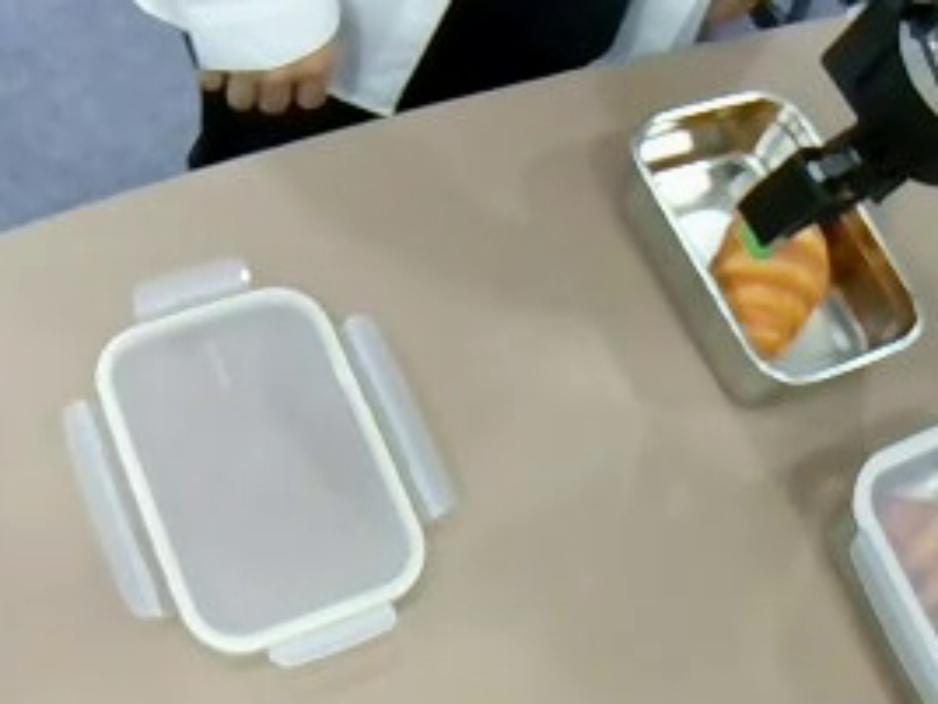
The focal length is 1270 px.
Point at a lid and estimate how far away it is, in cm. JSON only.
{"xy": [285, 534], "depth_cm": 62.9}
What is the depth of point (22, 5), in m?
1.704
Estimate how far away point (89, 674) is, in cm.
58.7
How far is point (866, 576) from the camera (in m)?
0.670
